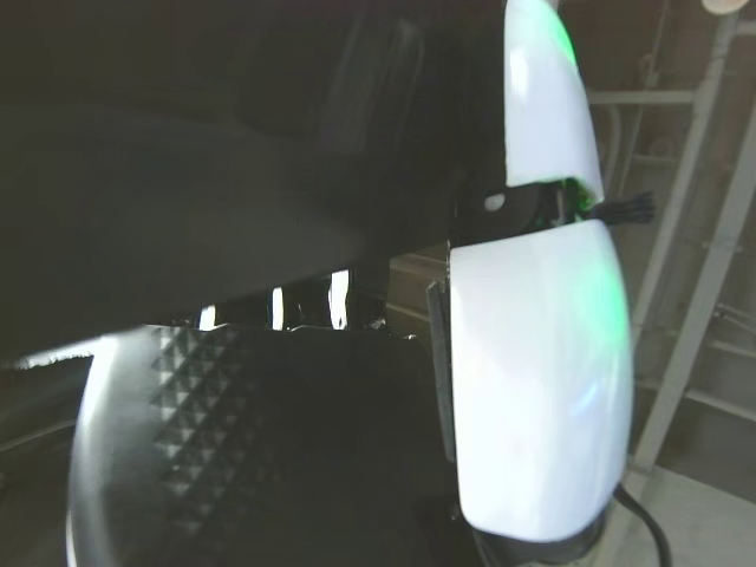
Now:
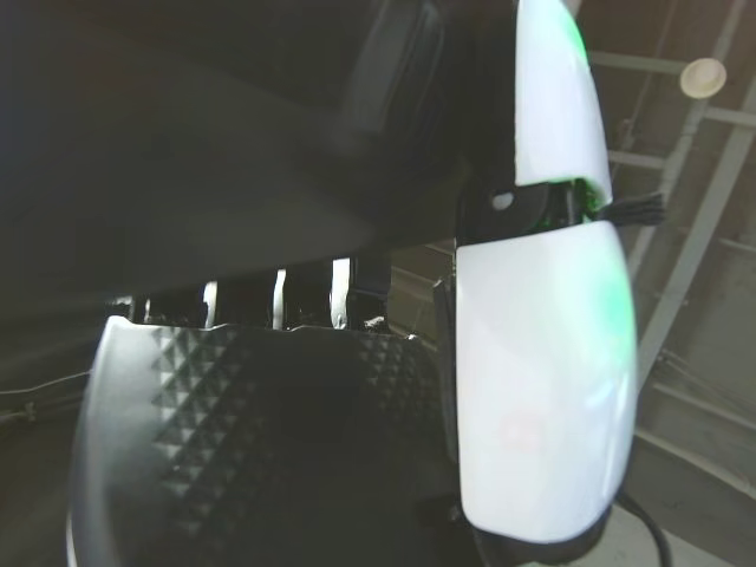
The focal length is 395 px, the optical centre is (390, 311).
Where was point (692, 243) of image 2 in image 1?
[739, 182]
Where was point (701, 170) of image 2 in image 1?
[739, 96]
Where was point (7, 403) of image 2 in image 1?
out of view
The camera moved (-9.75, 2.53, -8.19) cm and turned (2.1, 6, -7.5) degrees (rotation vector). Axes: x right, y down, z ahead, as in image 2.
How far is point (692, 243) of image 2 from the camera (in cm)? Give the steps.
In image 1: (739, 182)
Lens distortion: too large to triangulate
Depth by eye ≈ 187.7 cm
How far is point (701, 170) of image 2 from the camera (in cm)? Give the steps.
In image 1: (739, 96)
Lens distortion: too large to triangulate
Depth by eye ≈ 178.4 cm
